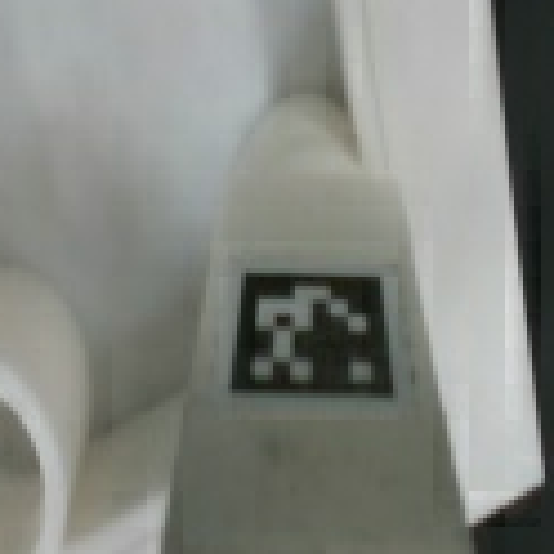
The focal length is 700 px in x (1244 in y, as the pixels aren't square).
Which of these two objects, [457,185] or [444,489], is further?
[457,185]

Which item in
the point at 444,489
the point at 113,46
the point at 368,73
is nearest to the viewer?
the point at 444,489

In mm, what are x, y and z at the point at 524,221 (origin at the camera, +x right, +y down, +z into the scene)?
(56, -7, 160)

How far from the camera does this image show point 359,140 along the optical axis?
128 millimetres

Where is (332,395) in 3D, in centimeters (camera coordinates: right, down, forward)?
(0.6, 0.8, 8.0)

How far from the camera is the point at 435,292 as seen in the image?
0.437ft

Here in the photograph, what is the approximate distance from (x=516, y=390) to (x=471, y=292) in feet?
0.05

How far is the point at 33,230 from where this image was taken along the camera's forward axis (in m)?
0.15

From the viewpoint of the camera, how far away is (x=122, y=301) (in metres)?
0.16

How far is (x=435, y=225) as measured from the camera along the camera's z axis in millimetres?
131

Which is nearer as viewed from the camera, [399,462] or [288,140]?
[399,462]

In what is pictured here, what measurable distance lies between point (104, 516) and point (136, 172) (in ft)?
0.14

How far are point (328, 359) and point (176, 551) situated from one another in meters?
0.03

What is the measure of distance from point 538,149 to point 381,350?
87 millimetres

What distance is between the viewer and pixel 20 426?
0.16 metres

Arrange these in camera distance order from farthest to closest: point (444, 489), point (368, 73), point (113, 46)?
point (113, 46), point (368, 73), point (444, 489)

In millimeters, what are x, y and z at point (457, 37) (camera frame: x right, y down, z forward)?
(31, -23, 124)

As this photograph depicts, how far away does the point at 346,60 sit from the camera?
4.93 inches

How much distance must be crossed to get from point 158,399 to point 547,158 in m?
0.09

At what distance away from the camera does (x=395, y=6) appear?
12.3 centimetres

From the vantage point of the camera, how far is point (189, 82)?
150mm

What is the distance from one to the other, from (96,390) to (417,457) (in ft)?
0.35
